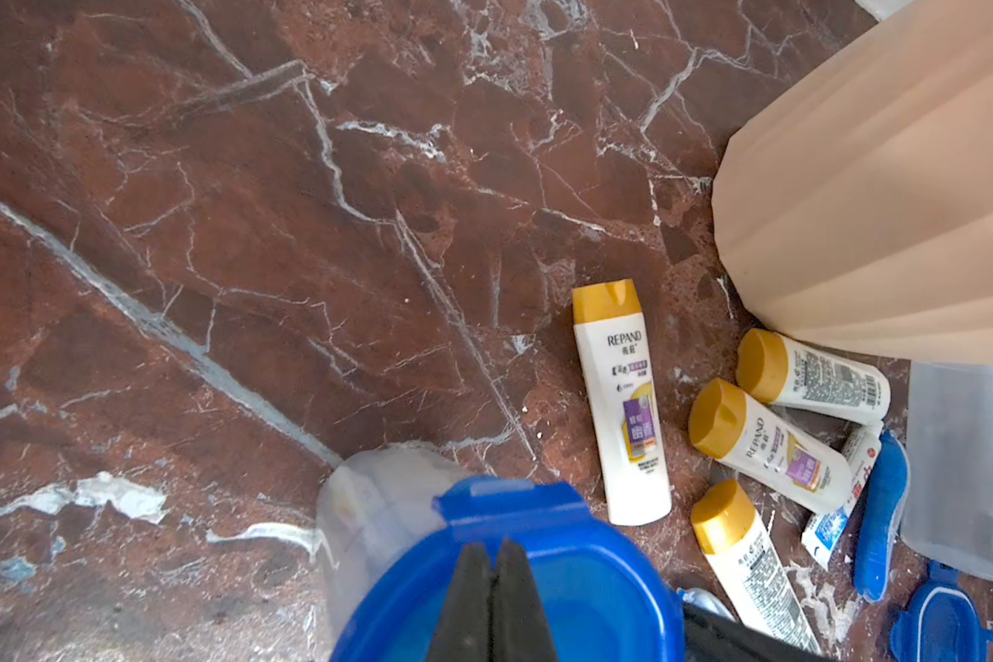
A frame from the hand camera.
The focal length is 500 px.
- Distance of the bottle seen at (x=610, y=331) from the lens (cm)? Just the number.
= 26.5
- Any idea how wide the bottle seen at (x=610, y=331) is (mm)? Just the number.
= 35
